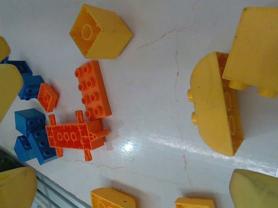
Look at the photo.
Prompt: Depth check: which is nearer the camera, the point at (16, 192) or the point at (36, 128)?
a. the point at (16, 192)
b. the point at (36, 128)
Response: a

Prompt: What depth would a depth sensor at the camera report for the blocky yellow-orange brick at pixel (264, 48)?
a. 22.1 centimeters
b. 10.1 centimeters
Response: b

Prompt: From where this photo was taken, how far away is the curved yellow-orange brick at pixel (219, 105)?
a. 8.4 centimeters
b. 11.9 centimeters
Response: b

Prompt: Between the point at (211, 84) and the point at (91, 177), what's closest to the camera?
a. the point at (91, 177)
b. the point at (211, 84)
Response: b

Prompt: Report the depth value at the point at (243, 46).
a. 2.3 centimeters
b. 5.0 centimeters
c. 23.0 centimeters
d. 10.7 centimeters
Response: d

